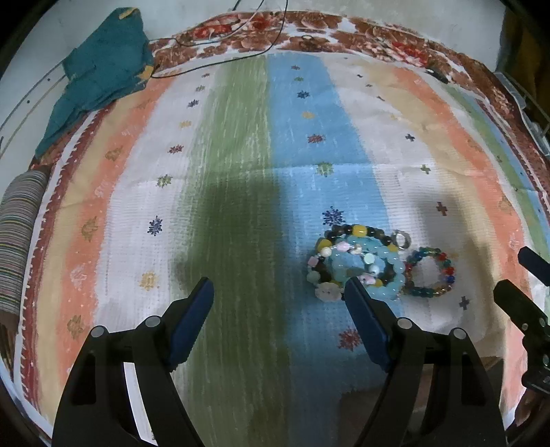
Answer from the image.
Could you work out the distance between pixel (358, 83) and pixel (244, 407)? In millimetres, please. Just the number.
504
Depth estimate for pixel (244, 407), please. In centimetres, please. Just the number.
12.3
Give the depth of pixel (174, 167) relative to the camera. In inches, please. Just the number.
9.2
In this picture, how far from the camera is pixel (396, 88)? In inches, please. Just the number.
12.8
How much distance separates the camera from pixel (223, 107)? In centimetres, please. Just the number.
28.5
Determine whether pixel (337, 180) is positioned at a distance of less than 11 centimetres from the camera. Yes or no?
no
